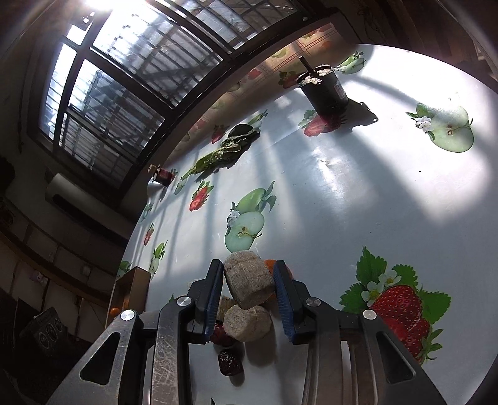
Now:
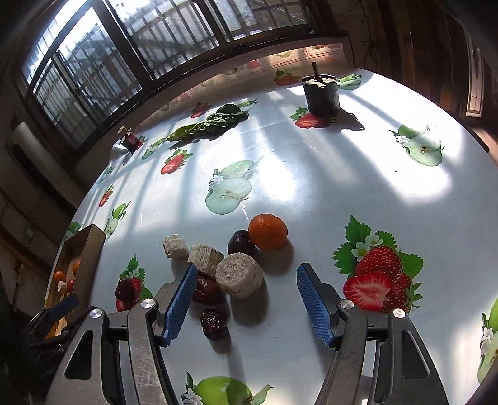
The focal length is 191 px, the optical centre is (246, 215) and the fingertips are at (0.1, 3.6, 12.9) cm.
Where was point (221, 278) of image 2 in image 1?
[227, 327]
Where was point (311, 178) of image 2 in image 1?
[322, 203]
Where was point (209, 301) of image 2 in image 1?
[224, 344]
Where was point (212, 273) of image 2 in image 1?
[223, 319]
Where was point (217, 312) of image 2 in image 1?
[232, 351]
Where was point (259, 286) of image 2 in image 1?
[266, 331]
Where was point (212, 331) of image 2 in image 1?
[226, 370]
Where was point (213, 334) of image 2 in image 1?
[226, 372]
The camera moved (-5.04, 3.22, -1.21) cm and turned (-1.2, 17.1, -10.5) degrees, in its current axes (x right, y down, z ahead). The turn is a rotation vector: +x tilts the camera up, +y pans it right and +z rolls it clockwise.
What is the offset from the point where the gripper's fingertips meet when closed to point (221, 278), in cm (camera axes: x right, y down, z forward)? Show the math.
Same point in image 1: (227, 327)
Lens distortion: large, but it mostly cancels out here
Corrected for the turn = (227, 327) rotated by (1.2, -17.1, 10.5) degrees = (144, 321)
Shift in x = 144 - 221 = -77 px
Pixels from centre = 144 - 246 = -102 px
Depth = (focal length · move right - pixels from centre · move ahead) / shift = (191 · (-5.04) - (-102) · (-1.21)) / (-77) = (-962.64 - 123.42) / (-77) = -1086.06 / (-77) = 14.1 cm
Right of the camera ≈ -1.9 cm
Down from the camera ≈ 4.9 cm
Offset = (right, down, depth) - fingertips = (-1.9, 4.9, 14.1) - (0.1, 3.6, 12.9) = (-2.0, 1.3, 1.2) cm
Is that point where the fingertips would close? maybe
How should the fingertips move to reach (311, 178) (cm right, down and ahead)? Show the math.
Same point in image 1: (322, 203)
Lens distortion: small
Corrected for the turn = (322, 203) rotated by (1.2, -17.1, 10.5) degrees = (263, 208)
Shift in x = 263 - 311 = -48 px
Pixels from centre = 263 - 246 = 17 px
Depth = (focal length · move right - pixels from centre · move ahead) / shift = (191 · (-5.04) - 17 · (-1.21)) / (-48) = (-962.64 - (-20.57)) / (-48) = -942.07 / (-48) = 19.6 cm
Right of the camera ≈ 7.1 cm
Down from the camera ≈ -3.9 cm
Offset = (right, down, depth) - fingertips = (7.1, -3.9, 19.6) - (0.1, 3.6, 12.9) = (7.0, -7.5, 6.7) cm
Is that point where the fingertips would close? no
